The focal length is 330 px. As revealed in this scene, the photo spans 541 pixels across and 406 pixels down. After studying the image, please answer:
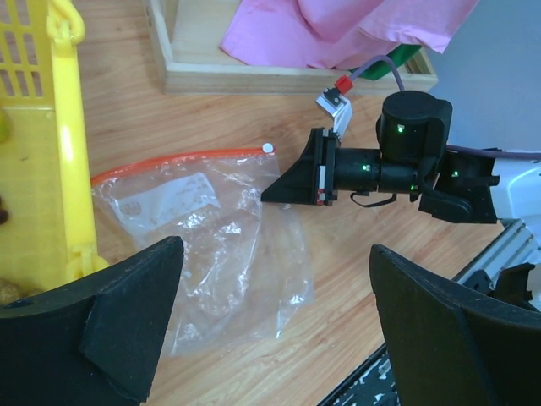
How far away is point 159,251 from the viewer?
0.122m

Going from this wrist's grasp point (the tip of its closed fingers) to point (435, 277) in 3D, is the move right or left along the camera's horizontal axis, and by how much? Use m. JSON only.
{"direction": "right", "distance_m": 0.050}

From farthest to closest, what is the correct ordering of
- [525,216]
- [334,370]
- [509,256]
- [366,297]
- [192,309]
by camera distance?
1. [509,256]
2. [366,297]
3. [334,370]
4. [192,309]
5. [525,216]

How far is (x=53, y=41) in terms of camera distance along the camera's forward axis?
195mm

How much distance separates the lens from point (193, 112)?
1.629ft

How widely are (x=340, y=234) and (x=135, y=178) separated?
31.1cm

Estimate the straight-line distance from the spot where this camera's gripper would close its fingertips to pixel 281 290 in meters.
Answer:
0.319

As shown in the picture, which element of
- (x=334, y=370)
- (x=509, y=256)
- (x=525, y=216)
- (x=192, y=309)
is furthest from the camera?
(x=509, y=256)

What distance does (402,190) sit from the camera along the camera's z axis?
15.75 inches

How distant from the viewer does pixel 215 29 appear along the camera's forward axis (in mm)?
565

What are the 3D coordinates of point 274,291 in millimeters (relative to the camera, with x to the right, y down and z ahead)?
(-2, 116, 448)

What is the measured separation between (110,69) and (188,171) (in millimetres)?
187

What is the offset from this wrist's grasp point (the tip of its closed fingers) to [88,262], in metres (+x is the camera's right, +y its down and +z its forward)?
(-0.090, 0.009, 0.009)

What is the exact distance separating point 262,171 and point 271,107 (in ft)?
0.415

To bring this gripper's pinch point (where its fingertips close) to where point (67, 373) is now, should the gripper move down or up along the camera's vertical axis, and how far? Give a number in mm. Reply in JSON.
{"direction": "down", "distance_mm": 17}

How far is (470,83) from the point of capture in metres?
0.695

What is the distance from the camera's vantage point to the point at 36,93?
41.2 cm

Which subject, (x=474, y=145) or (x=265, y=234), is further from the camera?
(x=474, y=145)

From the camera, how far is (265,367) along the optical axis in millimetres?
409

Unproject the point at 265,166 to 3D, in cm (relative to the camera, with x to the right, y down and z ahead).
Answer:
(-1.7, -6.1, 51.2)

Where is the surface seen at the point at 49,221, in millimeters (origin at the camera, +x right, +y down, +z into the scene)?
(-255, 17, 368)

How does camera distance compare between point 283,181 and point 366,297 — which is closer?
point 283,181

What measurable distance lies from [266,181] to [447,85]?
1.690ft

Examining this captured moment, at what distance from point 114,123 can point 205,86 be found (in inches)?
5.63

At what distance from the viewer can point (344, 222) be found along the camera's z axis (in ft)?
1.754

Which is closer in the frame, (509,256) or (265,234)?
(265,234)

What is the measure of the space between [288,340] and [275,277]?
8.4 centimetres
